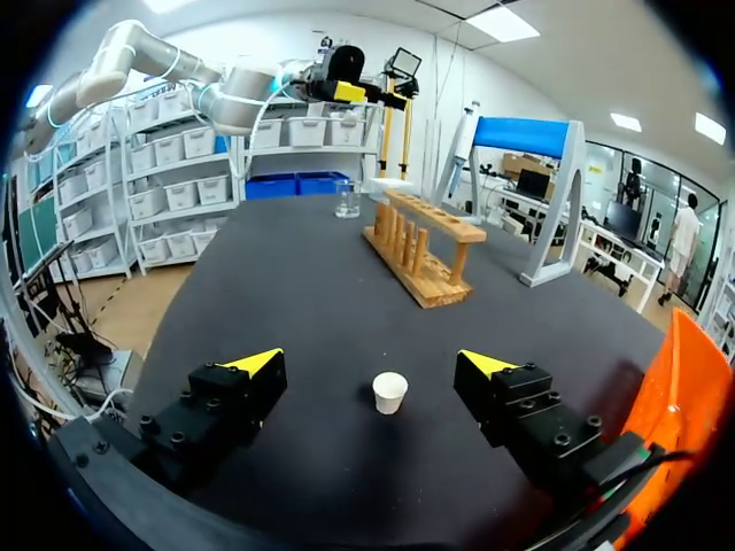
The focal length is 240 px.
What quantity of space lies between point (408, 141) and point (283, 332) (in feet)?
7.314

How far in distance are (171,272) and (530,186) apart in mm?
3444

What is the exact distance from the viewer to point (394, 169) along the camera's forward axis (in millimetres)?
2503

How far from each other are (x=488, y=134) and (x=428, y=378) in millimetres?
459

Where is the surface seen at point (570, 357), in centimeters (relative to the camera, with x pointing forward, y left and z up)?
(17.4, -20.2, -9.1)

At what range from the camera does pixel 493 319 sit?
0.785ft

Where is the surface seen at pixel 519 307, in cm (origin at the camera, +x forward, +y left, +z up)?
(25.9, -18.3, -4.8)

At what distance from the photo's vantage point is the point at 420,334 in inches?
8.58

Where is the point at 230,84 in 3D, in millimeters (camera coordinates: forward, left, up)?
(305, 277, 359)

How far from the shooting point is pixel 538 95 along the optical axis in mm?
2605

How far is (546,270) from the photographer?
0.333 meters

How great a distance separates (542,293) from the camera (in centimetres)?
28.9

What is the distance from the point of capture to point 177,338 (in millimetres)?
174

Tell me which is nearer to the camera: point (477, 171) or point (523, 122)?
point (523, 122)

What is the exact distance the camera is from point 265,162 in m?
2.057

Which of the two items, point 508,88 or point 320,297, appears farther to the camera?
point 508,88

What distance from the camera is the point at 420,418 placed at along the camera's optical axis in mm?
139

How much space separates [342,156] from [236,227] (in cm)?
210.7

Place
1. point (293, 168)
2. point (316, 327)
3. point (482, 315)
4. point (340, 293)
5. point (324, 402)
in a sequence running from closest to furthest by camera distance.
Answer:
1. point (324, 402)
2. point (316, 327)
3. point (482, 315)
4. point (340, 293)
5. point (293, 168)

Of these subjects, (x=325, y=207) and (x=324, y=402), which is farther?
(x=325, y=207)

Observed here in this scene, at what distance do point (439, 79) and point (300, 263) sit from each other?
3.012 meters

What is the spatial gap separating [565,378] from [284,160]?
2516 mm

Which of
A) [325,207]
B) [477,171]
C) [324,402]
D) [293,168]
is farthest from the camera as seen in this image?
[293,168]
